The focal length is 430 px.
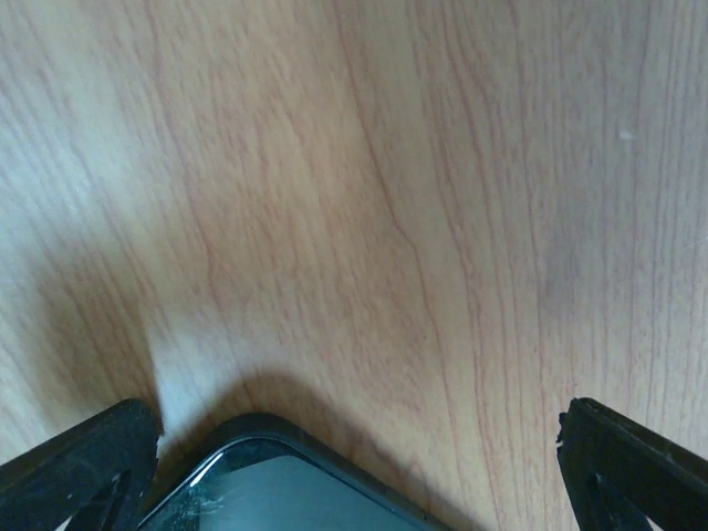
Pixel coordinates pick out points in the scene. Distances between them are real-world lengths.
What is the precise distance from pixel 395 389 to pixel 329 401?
0.057 feet

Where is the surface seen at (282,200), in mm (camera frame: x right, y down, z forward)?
(-14, -13, 88)

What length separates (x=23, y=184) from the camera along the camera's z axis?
7.7 centimetres

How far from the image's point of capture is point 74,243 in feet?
0.269

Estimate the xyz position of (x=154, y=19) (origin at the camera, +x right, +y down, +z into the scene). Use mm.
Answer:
(-34, -42, 73)

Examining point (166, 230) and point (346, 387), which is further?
point (346, 387)

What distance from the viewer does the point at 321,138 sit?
0.086 metres

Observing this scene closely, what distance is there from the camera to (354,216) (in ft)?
0.305

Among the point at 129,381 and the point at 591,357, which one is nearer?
the point at 129,381

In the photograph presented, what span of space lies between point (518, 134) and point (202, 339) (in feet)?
0.271

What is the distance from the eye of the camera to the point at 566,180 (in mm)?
102

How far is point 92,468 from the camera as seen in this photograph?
0.073 m

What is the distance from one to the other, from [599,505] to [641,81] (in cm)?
9.1

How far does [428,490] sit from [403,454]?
18 millimetres

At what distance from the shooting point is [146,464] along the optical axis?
0.302 feet

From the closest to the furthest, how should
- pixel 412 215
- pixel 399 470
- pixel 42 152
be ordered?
pixel 42 152, pixel 412 215, pixel 399 470

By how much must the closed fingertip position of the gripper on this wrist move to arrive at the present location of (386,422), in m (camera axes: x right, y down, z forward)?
(0.008, 0.006, 0.019)

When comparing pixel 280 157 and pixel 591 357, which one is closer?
pixel 280 157

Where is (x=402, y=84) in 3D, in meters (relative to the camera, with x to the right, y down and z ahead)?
(0.010, -0.036, 0.086)

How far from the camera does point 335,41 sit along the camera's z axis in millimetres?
81

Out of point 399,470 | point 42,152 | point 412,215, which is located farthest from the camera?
point 399,470

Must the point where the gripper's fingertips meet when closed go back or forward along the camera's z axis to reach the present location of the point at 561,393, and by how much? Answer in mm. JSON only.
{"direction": "forward", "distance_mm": 30}

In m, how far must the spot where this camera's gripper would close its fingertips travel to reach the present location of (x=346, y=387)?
0.013

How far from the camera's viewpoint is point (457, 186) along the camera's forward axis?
96 mm

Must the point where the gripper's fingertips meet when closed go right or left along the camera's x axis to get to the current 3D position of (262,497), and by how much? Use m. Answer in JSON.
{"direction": "left", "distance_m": 0.022}

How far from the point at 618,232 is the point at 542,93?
0.143 ft
